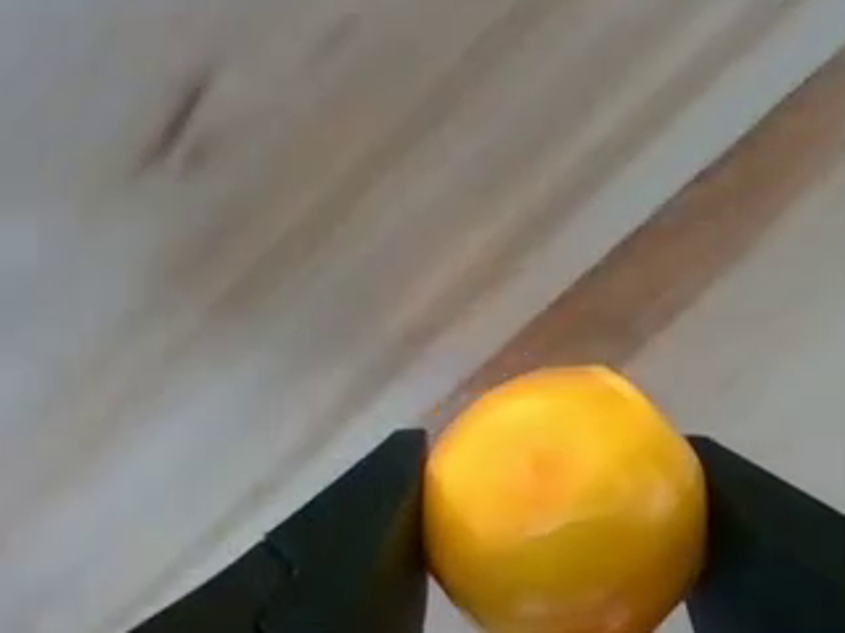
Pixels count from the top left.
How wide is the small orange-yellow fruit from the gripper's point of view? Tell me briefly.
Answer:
It measures about 1.2in.
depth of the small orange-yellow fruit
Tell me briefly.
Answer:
That's 3.2in.
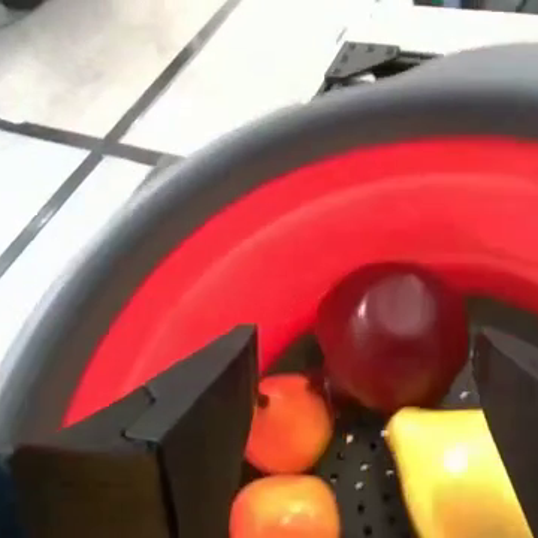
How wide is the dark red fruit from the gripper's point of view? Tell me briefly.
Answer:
It measures about 1.8in.
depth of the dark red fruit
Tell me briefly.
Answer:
That's 5.5in.
